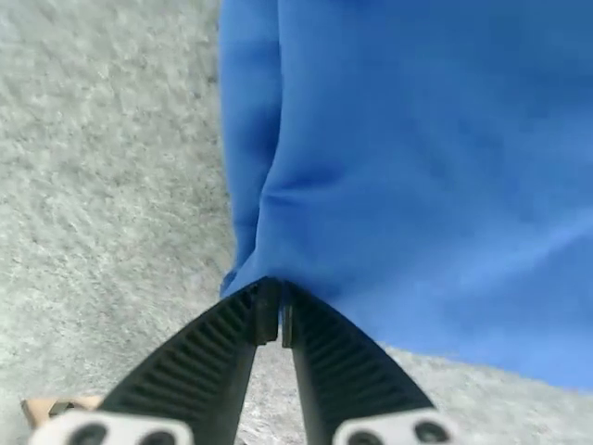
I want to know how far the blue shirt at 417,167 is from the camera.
11.9 centimetres, roughly.
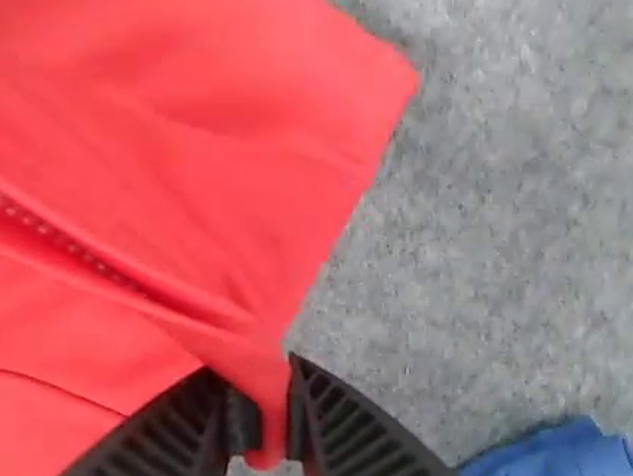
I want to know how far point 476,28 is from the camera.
27.2 centimetres, roughly.
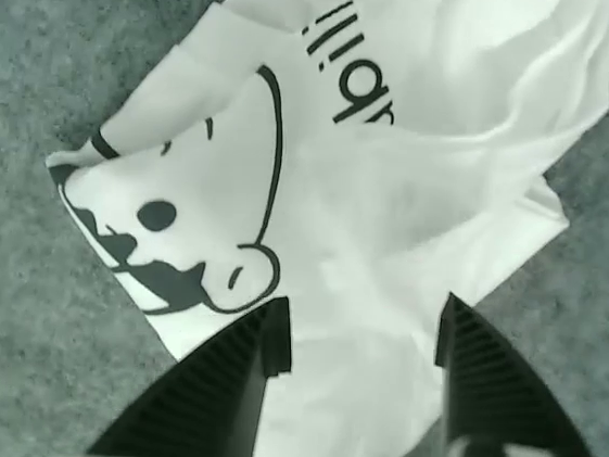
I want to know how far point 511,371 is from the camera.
9.1 centimetres, roughly.
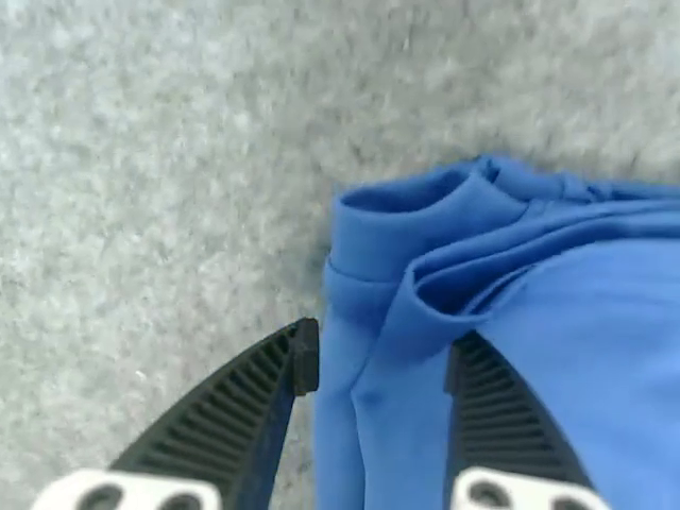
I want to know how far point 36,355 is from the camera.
15.5 centimetres, roughly.
